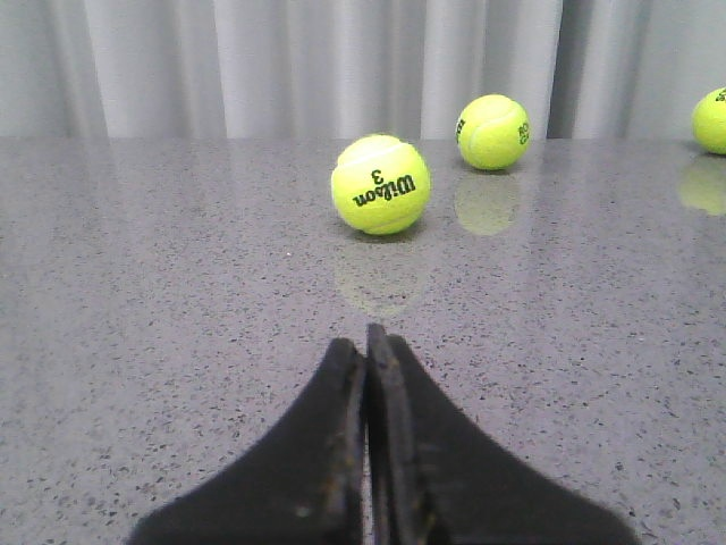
Which is closer to where the photo was taken from, pixel (685, 345) or the ball at (381, 184)?
pixel (685, 345)
what is distance of pixel (171, 464) to the camera
I need it in centimeters.
roughly 20 cm
Tell me whether pixel (135, 335) is closer to the camera than pixel (579, 76). Reply YES or NO.
YES
Distance of pixel (171, 464) relative to the ball at (381, 184), in centimeters?
roughly 21 cm
For pixel (353, 421) and pixel (183, 301), which is farther from the camera?
pixel (183, 301)
What distance is pixel (42, 202) from the camera at, in centimeters?
roughly 47 cm
I need the actual distance from pixel (42, 202) to pixel (135, 335), not the on-screen one. I need it in centimeters.
roughly 26 cm
How far is pixel (685, 345) away from pixel (579, 76), in centimeters?
roughly 44 cm
